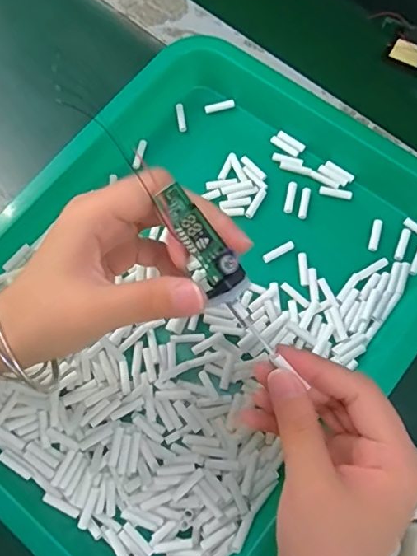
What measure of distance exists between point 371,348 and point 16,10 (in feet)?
1.31

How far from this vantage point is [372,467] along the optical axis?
21.1cm

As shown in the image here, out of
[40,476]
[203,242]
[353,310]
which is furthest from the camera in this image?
[353,310]

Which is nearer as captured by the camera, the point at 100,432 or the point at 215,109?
the point at 100,432

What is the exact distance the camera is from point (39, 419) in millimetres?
308

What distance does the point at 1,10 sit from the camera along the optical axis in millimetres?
431

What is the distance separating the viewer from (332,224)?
350mm

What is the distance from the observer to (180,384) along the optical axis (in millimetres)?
317

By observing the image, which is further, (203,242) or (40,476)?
(40,476)

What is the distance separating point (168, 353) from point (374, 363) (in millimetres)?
128

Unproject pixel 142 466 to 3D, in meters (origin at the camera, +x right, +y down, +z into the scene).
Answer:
(-0.039, 0.113, 0.300)

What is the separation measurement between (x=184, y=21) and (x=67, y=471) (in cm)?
35.8

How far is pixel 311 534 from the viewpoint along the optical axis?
0.683ft

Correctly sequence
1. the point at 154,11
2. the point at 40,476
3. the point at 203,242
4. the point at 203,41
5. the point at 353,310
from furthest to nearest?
1. the point at 154,11
2. the point at 203,41
3. the point at 353,310
4. the point at 40,476
5. the point at 203,242

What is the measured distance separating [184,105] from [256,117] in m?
0.06

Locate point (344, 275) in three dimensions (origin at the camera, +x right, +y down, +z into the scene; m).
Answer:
(0.092, -0.001, 0.338)

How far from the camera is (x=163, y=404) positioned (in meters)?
0.31

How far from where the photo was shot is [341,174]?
14.21 inches

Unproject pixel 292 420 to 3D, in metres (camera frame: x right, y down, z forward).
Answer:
(0.037, 0.063, 0.221)

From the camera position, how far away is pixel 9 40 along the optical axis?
41.7cm

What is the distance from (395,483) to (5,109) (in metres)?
0.37

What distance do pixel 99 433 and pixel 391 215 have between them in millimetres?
242

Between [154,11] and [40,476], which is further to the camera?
[154,11]
